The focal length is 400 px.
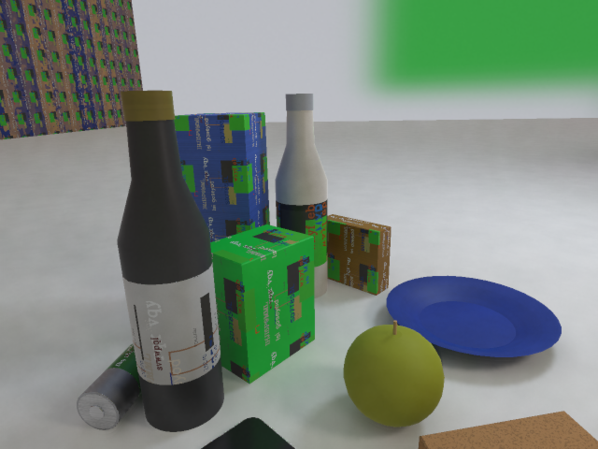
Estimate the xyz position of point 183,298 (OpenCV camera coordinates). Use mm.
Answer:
(-75, 48, 260)

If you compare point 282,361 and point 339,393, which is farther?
point 282,361

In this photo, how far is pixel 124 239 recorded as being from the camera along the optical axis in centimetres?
25.1

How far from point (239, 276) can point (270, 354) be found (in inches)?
3.32

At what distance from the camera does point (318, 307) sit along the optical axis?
1.490 feet

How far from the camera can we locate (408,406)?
25.8 cm

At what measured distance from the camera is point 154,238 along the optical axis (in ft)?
0.806

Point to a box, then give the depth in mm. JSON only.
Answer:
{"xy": [263, 297], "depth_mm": 325}

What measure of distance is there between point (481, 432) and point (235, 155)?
29.2cm

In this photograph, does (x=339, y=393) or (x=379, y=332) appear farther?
(x=339, y=393)

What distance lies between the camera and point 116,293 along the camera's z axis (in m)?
0.499

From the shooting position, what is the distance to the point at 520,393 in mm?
316

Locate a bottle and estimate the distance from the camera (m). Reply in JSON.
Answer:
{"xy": [167, 274], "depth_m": 0.251}

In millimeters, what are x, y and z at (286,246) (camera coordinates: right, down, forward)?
(-11, 18, 336)

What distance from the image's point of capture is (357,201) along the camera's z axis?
0.926 m

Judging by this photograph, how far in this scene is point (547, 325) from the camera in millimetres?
378

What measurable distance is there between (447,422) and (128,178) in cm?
123.0

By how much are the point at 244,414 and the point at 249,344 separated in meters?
0.051

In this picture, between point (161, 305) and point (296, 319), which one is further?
point (296, 319)
